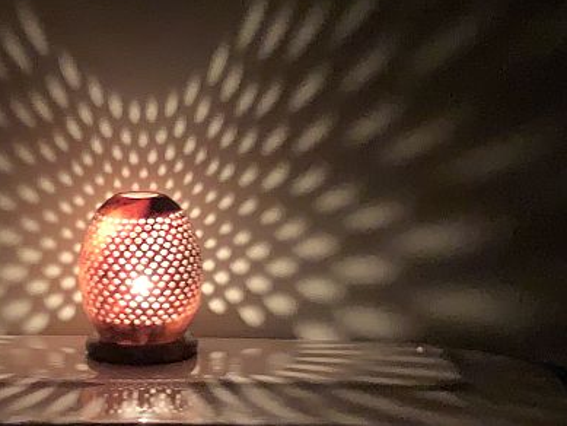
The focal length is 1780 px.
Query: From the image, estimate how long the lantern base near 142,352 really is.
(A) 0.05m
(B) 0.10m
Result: B
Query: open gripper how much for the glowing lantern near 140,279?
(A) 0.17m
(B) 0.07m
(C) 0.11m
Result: C
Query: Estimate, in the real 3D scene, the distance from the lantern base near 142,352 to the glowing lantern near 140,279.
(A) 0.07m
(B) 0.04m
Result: A
